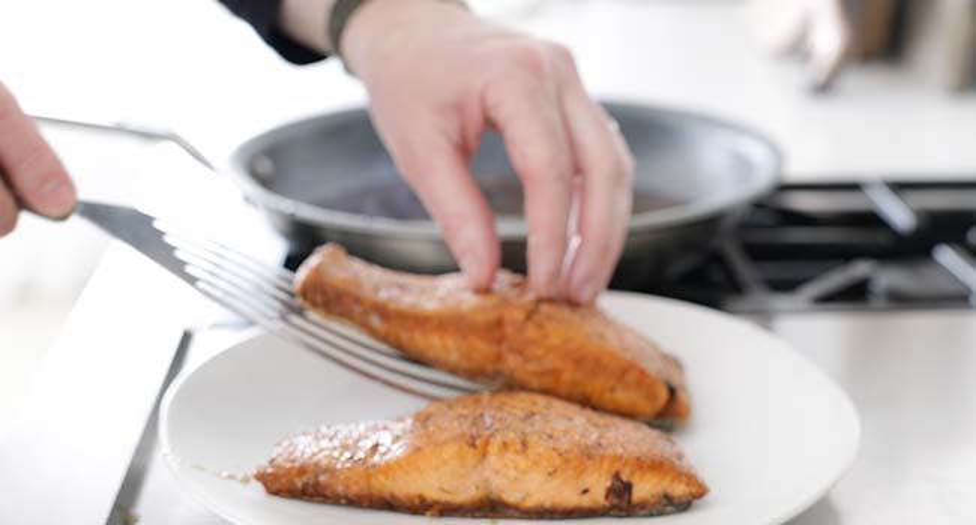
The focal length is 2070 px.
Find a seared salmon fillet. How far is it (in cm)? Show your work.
Location: (490, 464)
Endpoints: (260, 468), (688, 464)
Size in pixels = sqrt((688 - 260)^2 + (468 - 464)^2) = 428 px
Physical size: about 15.1 cm
Distance = focal length * physical size / size in pixels = 2070 * 15.1 / 428 = 73.0 cm
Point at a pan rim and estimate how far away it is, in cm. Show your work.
Location: (514, 225)
Endpoints: (248, 194), (780, 171)
Size in pixels = sqrt((780 - 248)^2 + (194 - 171)^2) = 532 px
Physical size: about 23.8 cm
Distance = focal length * physical size / size in pixels = 2070 * 23.8 / 532 = 92.6 cm
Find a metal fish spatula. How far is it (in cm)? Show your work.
Location: (265, 300)
Endpoints: (81, 201), (472, 390)
Size in pixels = sqrt((472 - 81)^2 + (390 - 201)^2) = 434 px
Physical size: about 17.0 cm
Distance = focal length * physical size / size in pixels = 2070 * 17.0 / 434 = 81.1 cm
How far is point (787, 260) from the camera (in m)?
1.029
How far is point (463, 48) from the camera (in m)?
0.866
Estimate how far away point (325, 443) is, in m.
0.750
